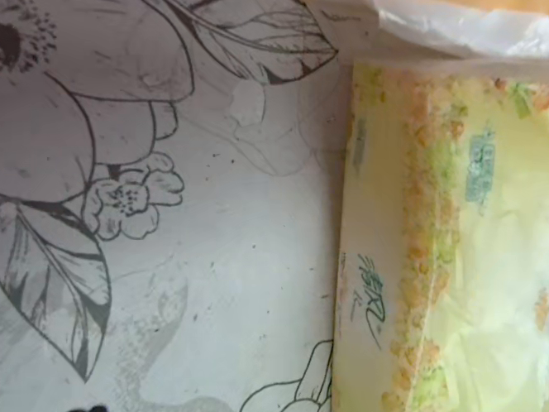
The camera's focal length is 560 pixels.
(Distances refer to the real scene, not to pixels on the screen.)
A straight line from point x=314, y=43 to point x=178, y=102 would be 4.2 centimetres long.
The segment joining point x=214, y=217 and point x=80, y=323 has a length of 4.0 centimetres.
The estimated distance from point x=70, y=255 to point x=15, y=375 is 3.0 centimetres.
